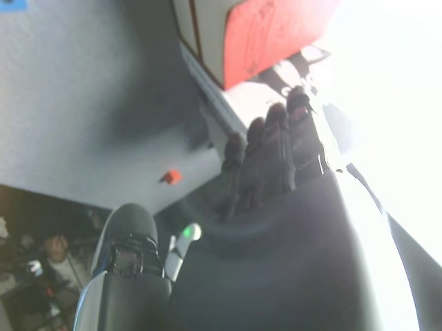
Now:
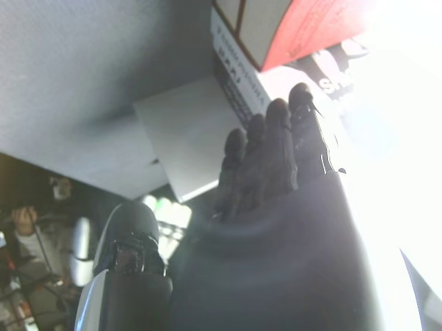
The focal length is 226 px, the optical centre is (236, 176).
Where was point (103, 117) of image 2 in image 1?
[103, 147]
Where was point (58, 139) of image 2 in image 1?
[67, 171]
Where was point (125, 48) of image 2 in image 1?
[109, 86]
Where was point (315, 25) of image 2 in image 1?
[262, 43]
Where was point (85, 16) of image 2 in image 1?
[68, 67]
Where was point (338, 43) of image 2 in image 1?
[298, 51]
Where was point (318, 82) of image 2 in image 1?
[280, 91]
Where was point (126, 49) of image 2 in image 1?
[110, 87]
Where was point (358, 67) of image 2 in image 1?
[321, 72]
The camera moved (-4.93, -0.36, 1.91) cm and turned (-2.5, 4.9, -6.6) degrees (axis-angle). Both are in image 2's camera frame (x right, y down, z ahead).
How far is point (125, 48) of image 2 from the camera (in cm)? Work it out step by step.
Match in image 1: (109, 86)
Lens distortion: small
Corrected for the turn = (109, 86) rotated by (2.5, -4.9, 6.6) degrees = (92, 53)
Disparity in x = 92 - 125 = -33 px
Pixels from centre = 92 - 236 = -144 px
Depth = (focal length · move right - pixels from centre · move ahead) / disparity = (226 · (-4.93) - (-144) · 1.91) / (-33) = (-1114.18 - (-275.04)) / (-33) = -839.14 / (-33) = 25.4 cm
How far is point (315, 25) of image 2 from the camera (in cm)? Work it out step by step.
Match in image 1: (262, 43)
Lens distortion: small
Corrected for the turn = (262, 43) rotated by (2.5, -4.9, 6.6) degrees = (259, 34)
Disparity in x = 259 - 315 = -56 px
Pixels from centre = 259 - 236 = 23 px
Depth = (focal length · move right - pixels from centre · move ahead) / disparity = (226 · (-4.93) - 23 · 1.91) / (-56) = (-1114.18 - 43.93) / (-56) = -1158.11 / (-56) = 20.7 cm
